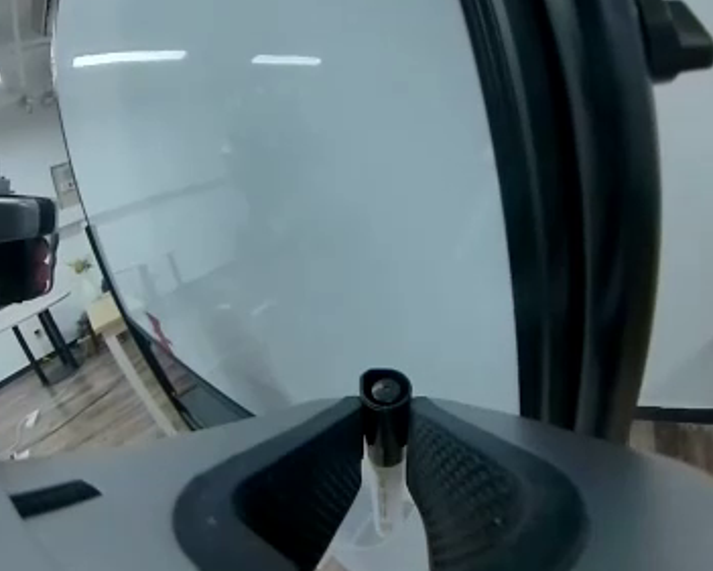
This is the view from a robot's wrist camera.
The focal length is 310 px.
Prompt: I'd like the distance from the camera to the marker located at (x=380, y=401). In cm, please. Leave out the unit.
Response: 10.4

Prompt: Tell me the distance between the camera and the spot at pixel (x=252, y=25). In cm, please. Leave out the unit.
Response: 10.8

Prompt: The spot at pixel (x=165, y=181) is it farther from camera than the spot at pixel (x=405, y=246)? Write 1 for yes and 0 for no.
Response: 1

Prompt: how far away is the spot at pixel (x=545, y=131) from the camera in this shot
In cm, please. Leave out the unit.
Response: 6.1

